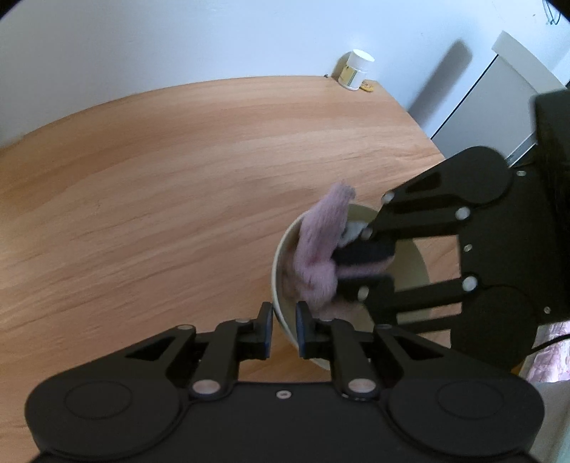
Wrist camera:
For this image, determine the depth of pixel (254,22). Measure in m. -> Somewhere near 0.289 meters.
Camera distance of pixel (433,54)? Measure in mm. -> Approximately 451 millimeters.
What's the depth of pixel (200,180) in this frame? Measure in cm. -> Maybe 26.3 centimeters.
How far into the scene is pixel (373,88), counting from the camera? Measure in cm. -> 47.1 centimeters.
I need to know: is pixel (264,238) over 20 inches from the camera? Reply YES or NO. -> NO
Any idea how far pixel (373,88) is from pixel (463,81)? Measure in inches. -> Straight line: 14.8 inches.
